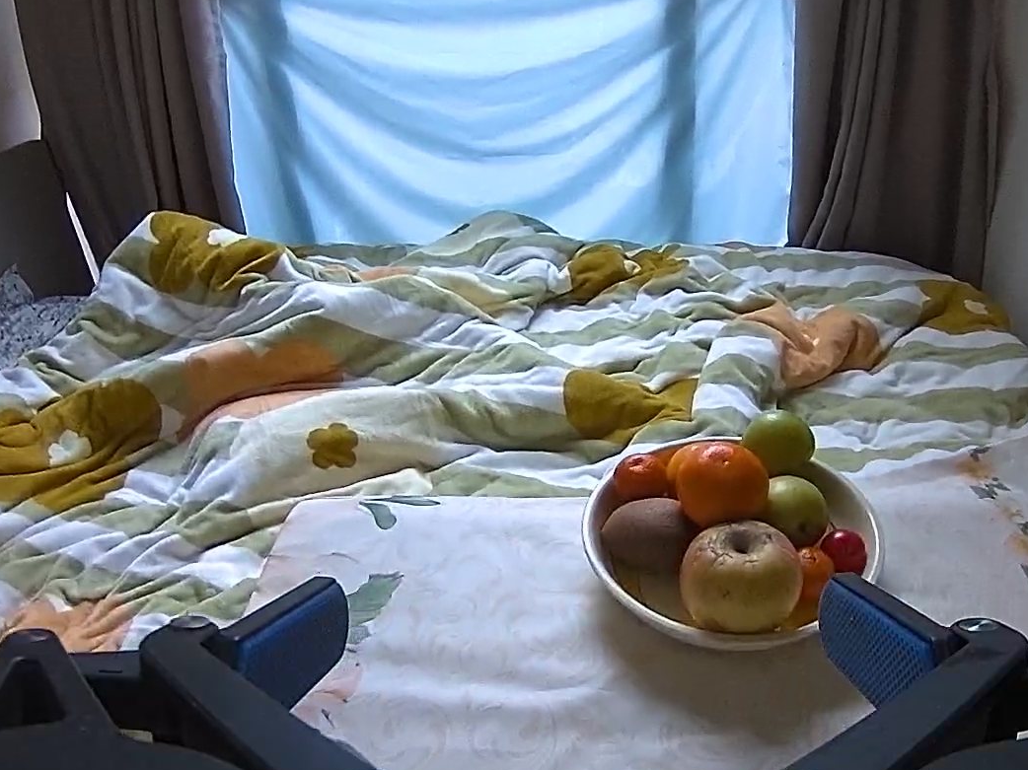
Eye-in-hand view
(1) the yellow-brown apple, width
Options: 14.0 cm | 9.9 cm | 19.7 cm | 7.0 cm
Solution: 7.0 cm
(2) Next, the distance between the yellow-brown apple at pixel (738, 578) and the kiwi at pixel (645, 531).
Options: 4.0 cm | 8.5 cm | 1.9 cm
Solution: 8.5 cm
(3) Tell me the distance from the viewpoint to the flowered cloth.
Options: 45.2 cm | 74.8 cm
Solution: 45.2 cm
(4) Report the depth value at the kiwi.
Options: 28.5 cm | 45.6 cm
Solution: 45.6 cm
